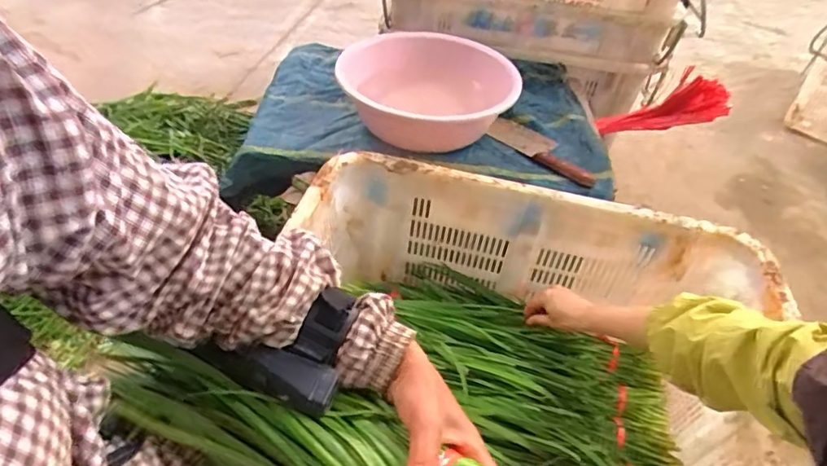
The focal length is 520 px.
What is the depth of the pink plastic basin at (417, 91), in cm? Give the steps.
Edge pixels: (335, 77), (522, 77)
Physical size ≈ 35.6 cm
Apparent size = 522 − 335 = 187 px
Depth = focal length × physical size ÷ apparent size = 520 × 35.6 ÷ 187 = 99.0 cm
